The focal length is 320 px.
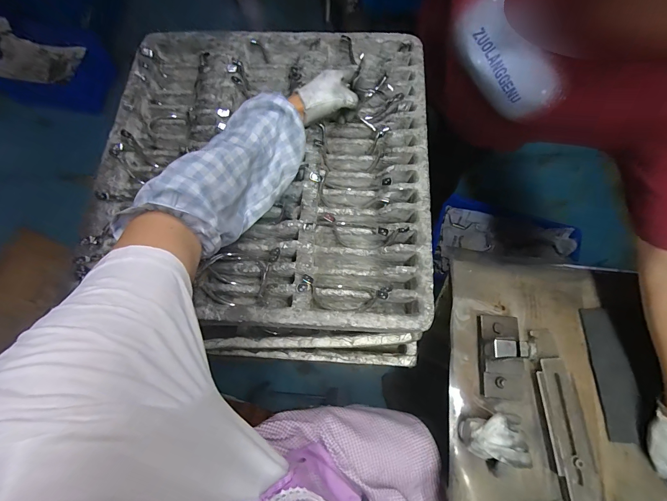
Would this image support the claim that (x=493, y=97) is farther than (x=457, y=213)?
No

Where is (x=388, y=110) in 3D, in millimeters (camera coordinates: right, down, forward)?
(97, -248, 561)

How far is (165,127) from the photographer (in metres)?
0.59

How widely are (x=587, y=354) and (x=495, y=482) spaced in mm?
267

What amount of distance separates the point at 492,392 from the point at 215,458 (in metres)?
0.46

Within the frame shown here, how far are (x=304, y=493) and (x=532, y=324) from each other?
0.48 metres

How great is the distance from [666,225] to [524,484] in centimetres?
42.6

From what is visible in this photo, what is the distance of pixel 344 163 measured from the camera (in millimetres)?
557

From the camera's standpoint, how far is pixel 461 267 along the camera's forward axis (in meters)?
0.59

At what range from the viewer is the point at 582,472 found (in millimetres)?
475

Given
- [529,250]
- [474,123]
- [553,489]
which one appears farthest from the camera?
[529,250]

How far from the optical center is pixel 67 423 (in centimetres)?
14.9

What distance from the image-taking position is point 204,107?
58.1 centimetres

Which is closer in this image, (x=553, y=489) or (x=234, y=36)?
(x=553, y=489)

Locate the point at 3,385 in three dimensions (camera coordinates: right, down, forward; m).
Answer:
(-0.163, 0.066, 0.155)

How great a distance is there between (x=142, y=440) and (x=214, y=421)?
6.5 centimetres

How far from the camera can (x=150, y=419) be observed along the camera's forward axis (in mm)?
183

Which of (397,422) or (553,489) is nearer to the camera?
(553,489)

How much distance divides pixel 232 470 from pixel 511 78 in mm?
583

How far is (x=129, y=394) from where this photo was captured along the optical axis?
177 mm

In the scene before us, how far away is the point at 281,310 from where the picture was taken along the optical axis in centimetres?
44.3

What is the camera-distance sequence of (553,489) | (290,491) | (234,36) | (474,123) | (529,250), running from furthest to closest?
(529,250)
(474,123)
(234,36)
(553,489)
(290,491)

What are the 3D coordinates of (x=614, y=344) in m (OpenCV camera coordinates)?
(0.479, 0.161, 0.537)
